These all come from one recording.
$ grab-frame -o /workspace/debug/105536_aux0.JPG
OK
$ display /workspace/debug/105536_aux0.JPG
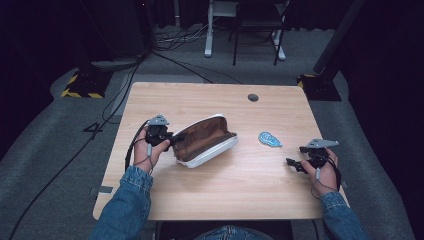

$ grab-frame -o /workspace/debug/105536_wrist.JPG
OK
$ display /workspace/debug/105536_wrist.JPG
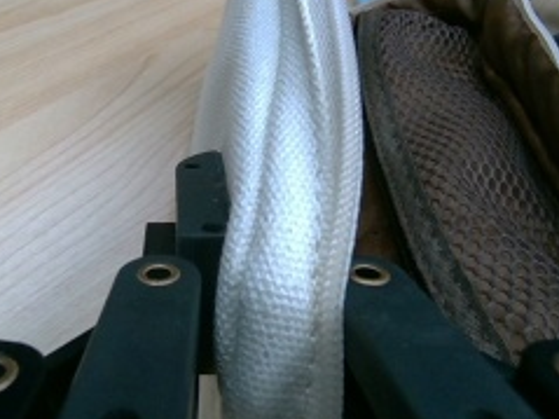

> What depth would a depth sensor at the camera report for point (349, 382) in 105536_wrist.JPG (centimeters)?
7.4 cm
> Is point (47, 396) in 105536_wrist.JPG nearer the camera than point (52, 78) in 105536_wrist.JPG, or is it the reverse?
Point (47, 396) in 105536_wrist.JPG
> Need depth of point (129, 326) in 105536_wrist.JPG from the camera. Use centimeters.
6.5 cm
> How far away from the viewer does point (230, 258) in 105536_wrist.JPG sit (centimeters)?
8.3 cm
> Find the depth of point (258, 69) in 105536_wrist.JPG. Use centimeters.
10.2 cm
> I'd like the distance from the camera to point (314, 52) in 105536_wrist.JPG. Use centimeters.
10.0 cm
